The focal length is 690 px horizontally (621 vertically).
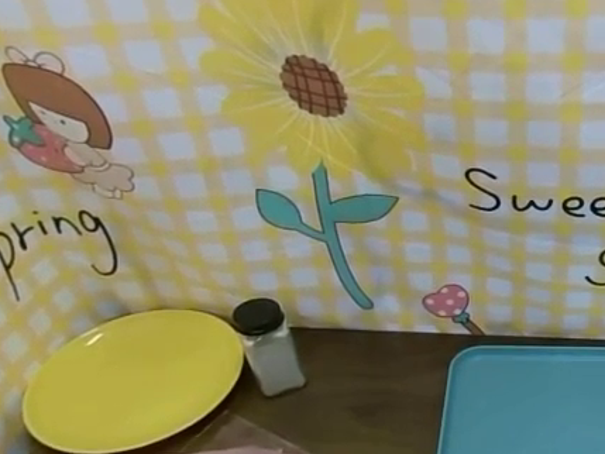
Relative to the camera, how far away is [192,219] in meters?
0.68

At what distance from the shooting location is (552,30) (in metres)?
0.45

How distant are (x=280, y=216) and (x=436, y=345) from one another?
21.8cm

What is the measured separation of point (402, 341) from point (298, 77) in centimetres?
32.5

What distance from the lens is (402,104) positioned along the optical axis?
534mm

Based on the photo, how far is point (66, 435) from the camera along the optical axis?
660mm

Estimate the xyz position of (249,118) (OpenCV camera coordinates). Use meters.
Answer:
(-0.040, -0.098, 0.621)

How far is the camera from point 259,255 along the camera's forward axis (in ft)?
2.29

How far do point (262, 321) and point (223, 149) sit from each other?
16.8 cm

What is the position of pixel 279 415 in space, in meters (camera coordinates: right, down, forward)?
(-0.022, 0.201, 0.670)

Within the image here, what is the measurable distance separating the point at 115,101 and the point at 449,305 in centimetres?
35.3

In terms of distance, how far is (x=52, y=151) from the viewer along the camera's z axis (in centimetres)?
70.1

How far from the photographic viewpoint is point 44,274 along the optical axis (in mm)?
779

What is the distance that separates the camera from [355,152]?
603 mm

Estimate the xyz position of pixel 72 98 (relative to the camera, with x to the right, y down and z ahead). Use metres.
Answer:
(-0.172, -0.107, 0.624)

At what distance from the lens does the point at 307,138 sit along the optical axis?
61.7cm
